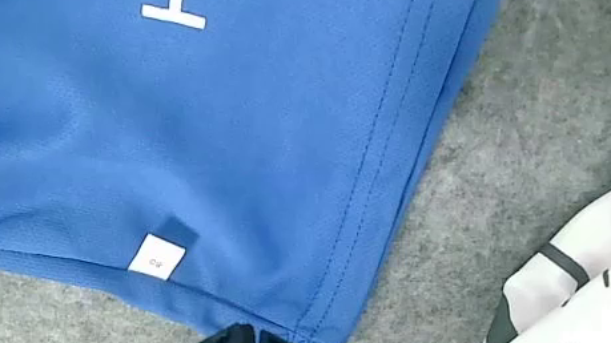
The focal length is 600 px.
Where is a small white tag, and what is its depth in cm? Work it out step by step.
Location: (156, 259)
Opposite edges: (138, 250), (174, 267)
Size in pixels = √((174 − 138)² + (267 − 250)²) = 40 px
True size ≈ 1.4 cm
Depth = focal length × true size / size in pixels = 600 × 1.4 / 40 = 21.0 cm
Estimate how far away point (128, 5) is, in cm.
18.5
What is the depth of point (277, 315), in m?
0.22
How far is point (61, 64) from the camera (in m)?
0.19
